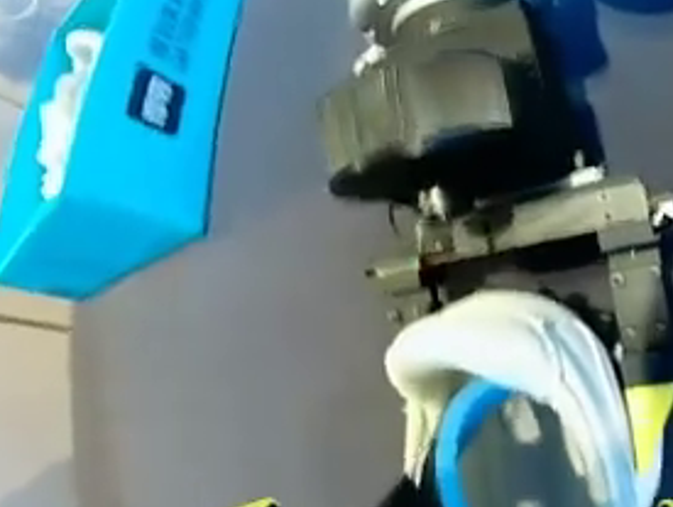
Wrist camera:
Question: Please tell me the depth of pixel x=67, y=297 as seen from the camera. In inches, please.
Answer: Roughly 23.4 inches from the viewpoint.

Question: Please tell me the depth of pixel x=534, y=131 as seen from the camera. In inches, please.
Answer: Roughly 5.6 inches from the viewpoint.

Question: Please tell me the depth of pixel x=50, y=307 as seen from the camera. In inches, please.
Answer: Roughly 61.5 inches from the viewpoint.

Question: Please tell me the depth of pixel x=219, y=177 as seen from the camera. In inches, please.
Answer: Roughly 17.8 inches from the viewpoint.

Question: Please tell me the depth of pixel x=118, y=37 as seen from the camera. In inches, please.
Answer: Roughly 15.8 inches from the viewpoint.

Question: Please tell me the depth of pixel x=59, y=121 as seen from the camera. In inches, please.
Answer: Roughly 21.3 inches from the viewpoint.

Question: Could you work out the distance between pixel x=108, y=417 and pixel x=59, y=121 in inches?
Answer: They're about 13.3 inches apart.

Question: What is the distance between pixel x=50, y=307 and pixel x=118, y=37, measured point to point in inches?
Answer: About 56.8 inches apart.

